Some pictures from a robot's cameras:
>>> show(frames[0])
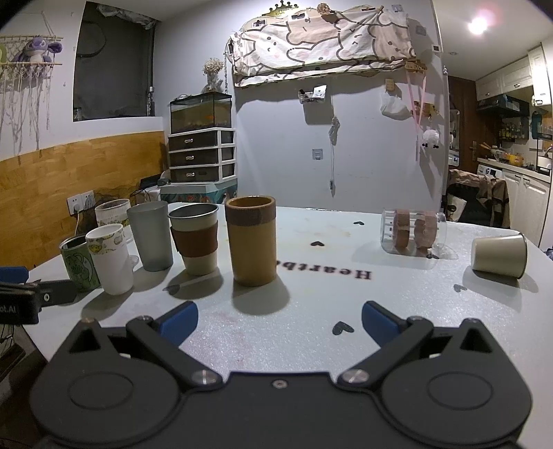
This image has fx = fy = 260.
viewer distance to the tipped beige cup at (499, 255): 13 inches
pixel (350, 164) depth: 49 inches
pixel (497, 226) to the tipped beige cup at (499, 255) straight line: 45 inches
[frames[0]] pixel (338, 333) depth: 11 inches
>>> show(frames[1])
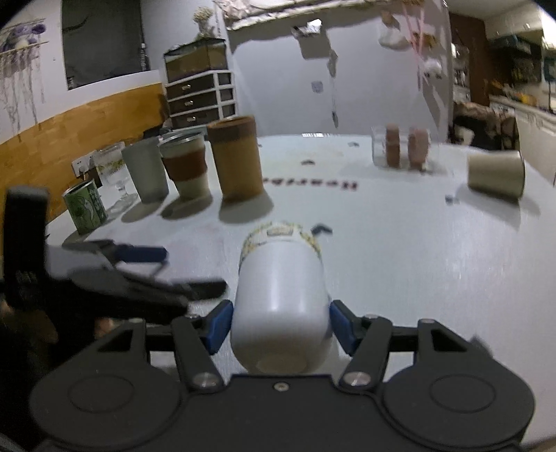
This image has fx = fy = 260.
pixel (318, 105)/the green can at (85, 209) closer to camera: the green can at (85, 209)
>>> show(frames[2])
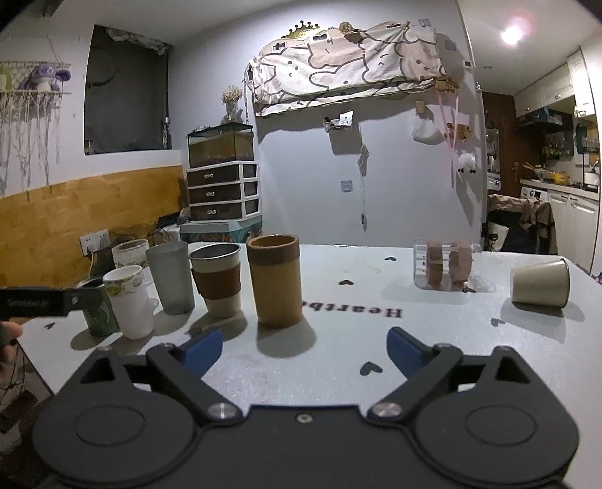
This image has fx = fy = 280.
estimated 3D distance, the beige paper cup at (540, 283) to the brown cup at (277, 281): 16 inches
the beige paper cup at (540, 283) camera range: 13 inches
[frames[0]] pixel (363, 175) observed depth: 48 inches
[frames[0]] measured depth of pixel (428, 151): 42 inches
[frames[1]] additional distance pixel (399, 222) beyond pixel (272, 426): 10 inches
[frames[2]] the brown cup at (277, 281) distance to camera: 14 inches
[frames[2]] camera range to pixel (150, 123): 55 inches
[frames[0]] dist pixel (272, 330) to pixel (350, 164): 44 inches
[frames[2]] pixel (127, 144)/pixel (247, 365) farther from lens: pixel (127, 144)
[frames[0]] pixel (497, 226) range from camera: 42 inches
